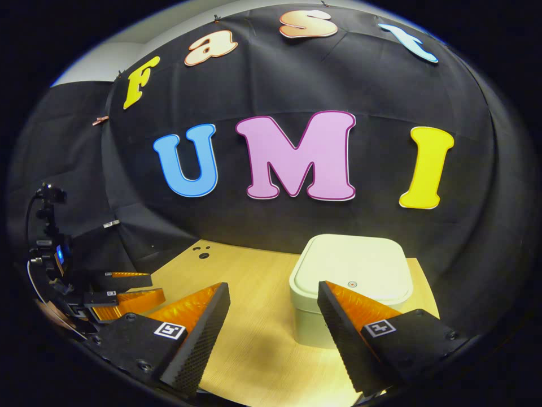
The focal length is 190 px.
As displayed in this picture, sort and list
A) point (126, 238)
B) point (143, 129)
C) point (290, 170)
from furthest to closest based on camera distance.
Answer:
point (126, 238)
point (143, 129)
point (290, 170)

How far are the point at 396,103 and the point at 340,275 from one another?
19.55 inches

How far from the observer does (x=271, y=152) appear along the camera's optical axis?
19.99 inches

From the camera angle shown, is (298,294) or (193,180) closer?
(298,294)

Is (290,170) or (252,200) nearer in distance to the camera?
(290,170)

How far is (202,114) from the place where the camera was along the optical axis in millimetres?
503

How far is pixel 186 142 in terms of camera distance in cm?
56.3

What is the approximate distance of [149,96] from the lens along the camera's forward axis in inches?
20.06

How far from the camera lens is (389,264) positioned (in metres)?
0.24

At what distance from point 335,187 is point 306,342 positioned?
472 mm

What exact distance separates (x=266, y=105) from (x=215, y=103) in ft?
0.56

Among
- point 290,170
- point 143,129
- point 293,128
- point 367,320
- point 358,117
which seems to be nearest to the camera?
point 367,320

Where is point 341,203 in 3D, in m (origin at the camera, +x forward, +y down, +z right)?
(0.522, 0.000, 0.216)

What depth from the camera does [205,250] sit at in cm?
82.1

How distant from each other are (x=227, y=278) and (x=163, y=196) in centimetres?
48.7

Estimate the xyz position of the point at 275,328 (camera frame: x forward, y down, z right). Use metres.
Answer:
(0.376, 0.379, 0.011)

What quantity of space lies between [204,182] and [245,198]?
0.552ft

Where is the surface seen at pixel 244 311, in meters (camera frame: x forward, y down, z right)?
(0.444, 0.365, -0.081)

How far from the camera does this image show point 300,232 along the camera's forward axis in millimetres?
630

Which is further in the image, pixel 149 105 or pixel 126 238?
pixel 126 238

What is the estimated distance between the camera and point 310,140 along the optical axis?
0.46 metres

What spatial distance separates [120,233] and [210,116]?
0.73m

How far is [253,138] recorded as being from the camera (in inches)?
19.74
